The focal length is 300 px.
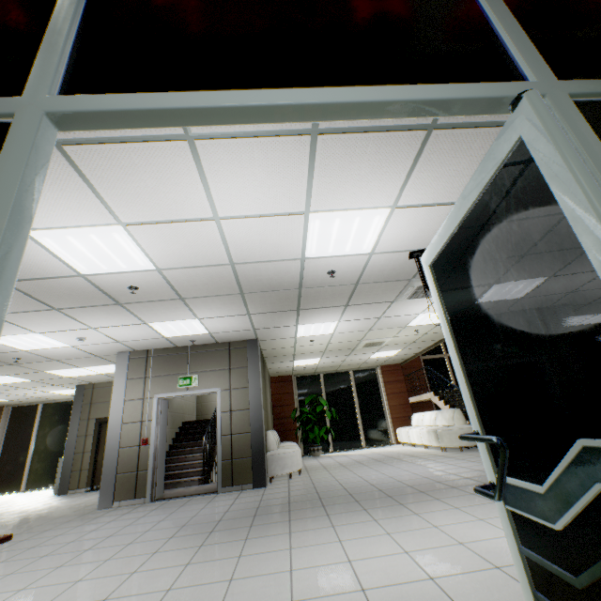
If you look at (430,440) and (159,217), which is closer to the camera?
(159,217)

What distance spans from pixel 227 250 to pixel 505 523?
3573mm

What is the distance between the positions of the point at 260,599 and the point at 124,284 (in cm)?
399

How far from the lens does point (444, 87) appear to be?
37.8 inches

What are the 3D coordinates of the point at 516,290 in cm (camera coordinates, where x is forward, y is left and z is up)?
(111, -80, 4)

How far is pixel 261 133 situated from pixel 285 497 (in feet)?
18.2

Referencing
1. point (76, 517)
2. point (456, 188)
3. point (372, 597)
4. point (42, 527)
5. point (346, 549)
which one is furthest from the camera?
point (76, 517)

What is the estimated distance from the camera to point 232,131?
2377 millimetres

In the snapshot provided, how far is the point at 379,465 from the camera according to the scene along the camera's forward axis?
296 inches

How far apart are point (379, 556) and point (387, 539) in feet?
1.29

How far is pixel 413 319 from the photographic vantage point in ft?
25.3

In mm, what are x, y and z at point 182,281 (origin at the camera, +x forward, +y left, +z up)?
(4504, 1766, 289)

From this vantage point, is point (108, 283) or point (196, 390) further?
point (196, 390)

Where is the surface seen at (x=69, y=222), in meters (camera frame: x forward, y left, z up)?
(3.10, 2.38, 0.81)

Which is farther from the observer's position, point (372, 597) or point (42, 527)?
point (42, 527)

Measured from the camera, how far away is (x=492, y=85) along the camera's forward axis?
3.19 ft

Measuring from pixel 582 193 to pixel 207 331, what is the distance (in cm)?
669

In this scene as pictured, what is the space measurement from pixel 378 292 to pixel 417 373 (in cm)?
815

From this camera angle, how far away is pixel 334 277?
495 cm

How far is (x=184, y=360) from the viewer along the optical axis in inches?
292

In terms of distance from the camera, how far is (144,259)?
12.7ft

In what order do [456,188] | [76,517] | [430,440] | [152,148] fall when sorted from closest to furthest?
[152,148] → [456,188] → [76,517] → [430,440]

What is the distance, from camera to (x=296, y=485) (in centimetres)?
615
